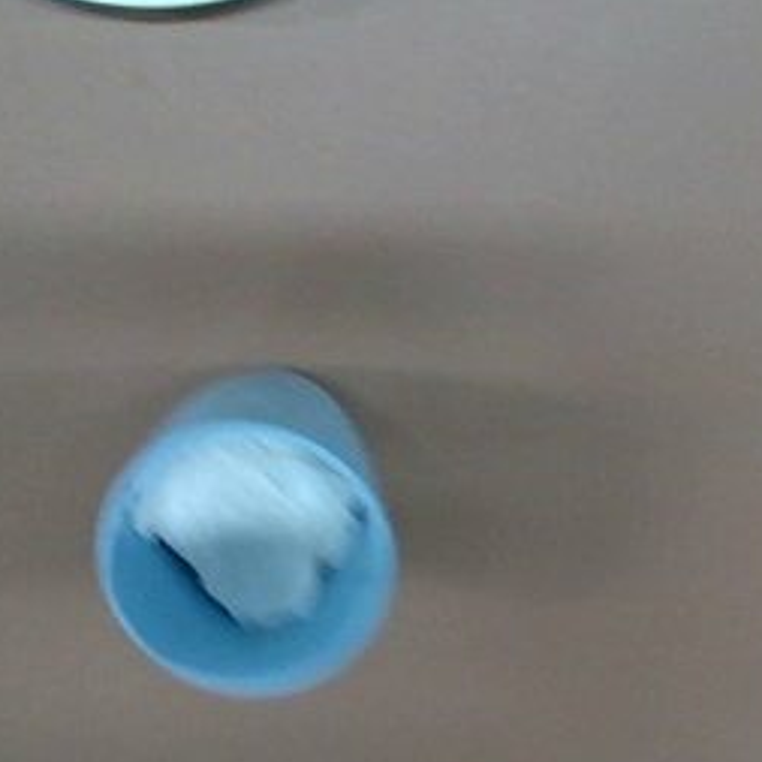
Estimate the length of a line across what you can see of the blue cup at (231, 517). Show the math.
True span ≈ 8.3 cm
Edges: (154, 440), (363, 649)
Span in the image = √((363 − 154)² + (649 − 440)²) = 296 px
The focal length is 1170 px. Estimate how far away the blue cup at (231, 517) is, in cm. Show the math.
Distance = focal length × true span / span in the image = 1170 × 8.3 / 296 = 32.8 cm
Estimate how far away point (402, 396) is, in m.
0.415
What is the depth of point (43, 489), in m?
0.421
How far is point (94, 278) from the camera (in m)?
0.397
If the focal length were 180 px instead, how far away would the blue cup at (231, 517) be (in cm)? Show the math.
Distance = focal length × true span / span in the image = 180 × 8.3 / 296 = 5.0 cm
